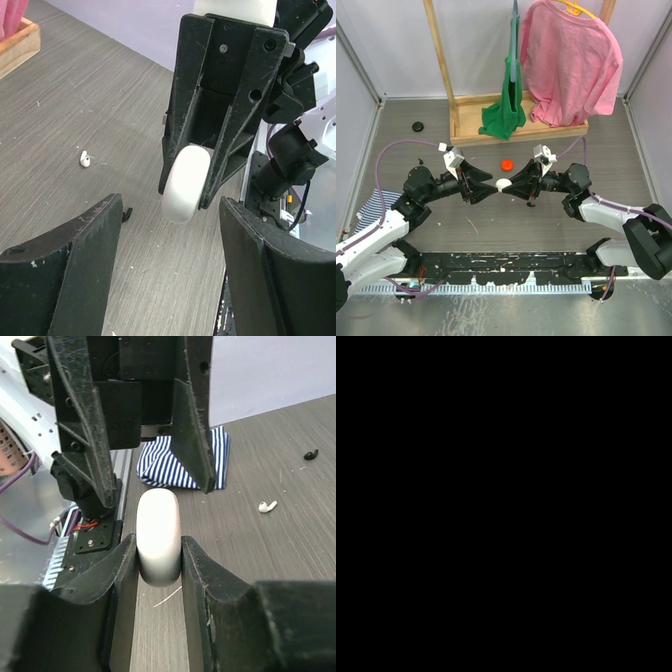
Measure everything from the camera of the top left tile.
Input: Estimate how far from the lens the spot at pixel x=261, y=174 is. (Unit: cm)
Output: 51.4 centimetres from the camera.
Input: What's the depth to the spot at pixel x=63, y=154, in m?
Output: 0.427 metres.
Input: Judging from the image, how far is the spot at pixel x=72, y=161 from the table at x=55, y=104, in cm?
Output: About 12.9 centimetres, straight-line.
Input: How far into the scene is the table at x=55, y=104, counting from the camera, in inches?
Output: Depth: 19.1 inches.
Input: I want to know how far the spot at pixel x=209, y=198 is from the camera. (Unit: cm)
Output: Depth: 17.0 centimetres.
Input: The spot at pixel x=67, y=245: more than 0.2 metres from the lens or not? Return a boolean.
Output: False
